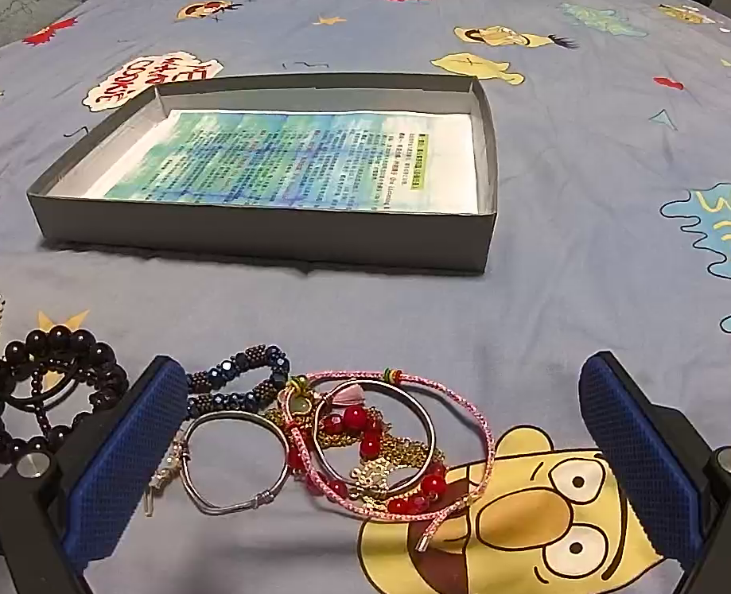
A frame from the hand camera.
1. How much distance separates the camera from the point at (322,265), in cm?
25.8 centimeters.
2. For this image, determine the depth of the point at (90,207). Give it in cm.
25.6 centimeters.
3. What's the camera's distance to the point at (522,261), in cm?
25.3 centimeters.
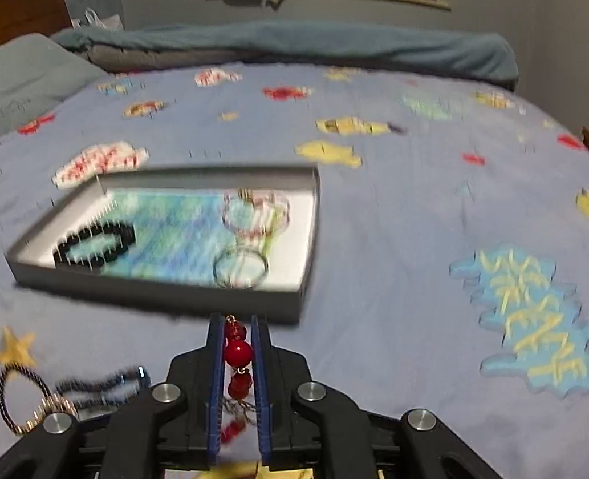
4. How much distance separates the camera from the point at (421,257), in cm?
30.9 centimeters.
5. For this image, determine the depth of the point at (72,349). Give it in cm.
21.8 centimeters.
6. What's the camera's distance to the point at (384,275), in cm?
29.0 centimeters.
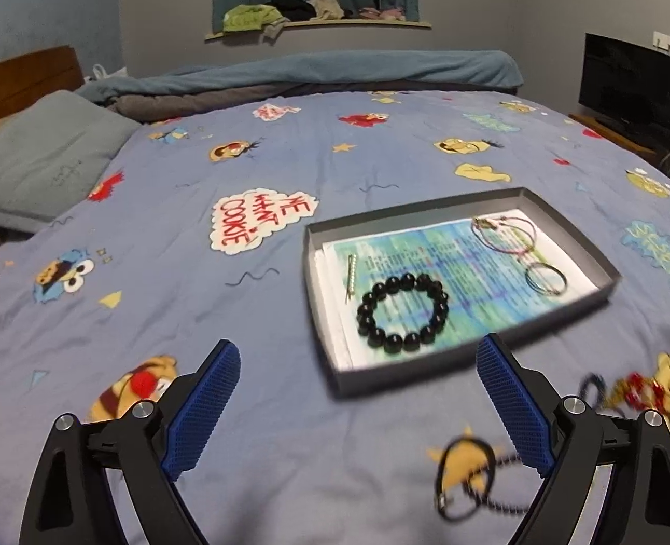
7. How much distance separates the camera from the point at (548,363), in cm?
21.4 centimeters.
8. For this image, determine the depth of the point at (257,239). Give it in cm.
38.2 centimeters.
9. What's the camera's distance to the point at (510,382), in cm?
8.0 centimeters.
